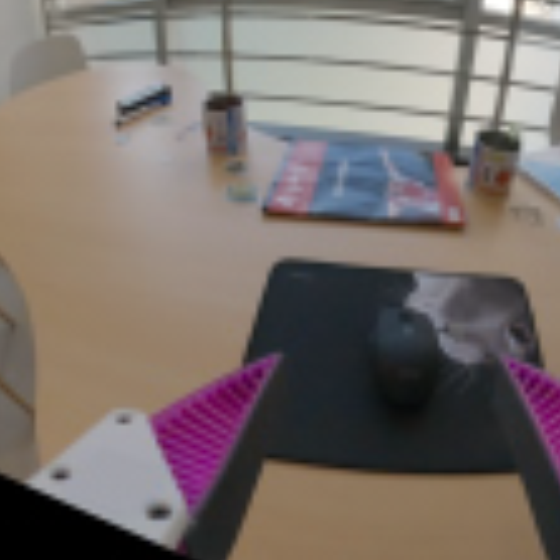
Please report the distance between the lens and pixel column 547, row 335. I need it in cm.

41.4 centimetres

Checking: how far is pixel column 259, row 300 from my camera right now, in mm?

495 millimetres

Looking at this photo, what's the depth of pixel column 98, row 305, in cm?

50.1 centimetres

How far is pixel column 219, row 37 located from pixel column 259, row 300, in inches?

73.9 inches

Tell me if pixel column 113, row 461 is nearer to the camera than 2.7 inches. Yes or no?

no

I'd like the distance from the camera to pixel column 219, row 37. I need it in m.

1.924 metres

